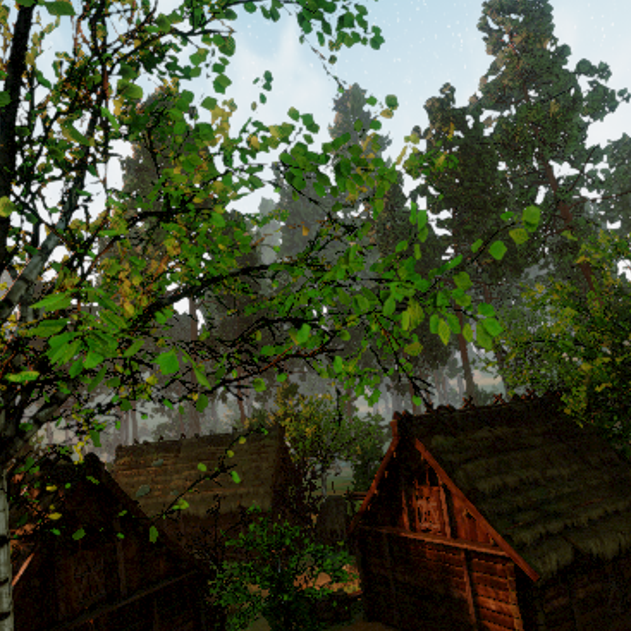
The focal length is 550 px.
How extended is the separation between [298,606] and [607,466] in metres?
12.3

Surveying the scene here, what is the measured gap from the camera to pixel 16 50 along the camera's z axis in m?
5.48

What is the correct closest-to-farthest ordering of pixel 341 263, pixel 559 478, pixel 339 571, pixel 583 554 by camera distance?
pixel 341 263, pixel 583 554, pixel 339 571, pixel 559 478

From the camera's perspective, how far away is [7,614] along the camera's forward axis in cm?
713

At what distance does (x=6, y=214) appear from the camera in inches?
163

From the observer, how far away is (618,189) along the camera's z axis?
80900mm

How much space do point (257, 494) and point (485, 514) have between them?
66.7 ft

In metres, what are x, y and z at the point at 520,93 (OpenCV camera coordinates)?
(25.52, -27.50, 73.43)

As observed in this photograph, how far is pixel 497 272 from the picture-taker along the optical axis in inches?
2478

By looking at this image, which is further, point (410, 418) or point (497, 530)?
point (410, 418)

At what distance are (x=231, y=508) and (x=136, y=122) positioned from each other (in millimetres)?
29474

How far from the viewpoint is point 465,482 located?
57.0ft

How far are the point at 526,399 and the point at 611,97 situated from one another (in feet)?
186

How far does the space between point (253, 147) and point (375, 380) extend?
3.46m

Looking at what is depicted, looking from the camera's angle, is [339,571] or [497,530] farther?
[339,571]

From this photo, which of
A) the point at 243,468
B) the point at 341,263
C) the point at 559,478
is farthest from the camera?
the point at 243,468

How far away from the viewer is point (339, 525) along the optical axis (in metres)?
34.6

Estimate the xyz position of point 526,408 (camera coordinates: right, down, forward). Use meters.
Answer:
(8.41, 3.82, 22.24)

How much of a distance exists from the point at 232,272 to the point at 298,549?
28.2 meters

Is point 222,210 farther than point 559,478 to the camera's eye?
No

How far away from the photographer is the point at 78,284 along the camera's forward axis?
5.21 meters

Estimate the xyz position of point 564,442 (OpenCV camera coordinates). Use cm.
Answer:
(936, 490, 2094)

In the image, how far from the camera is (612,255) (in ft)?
77.3
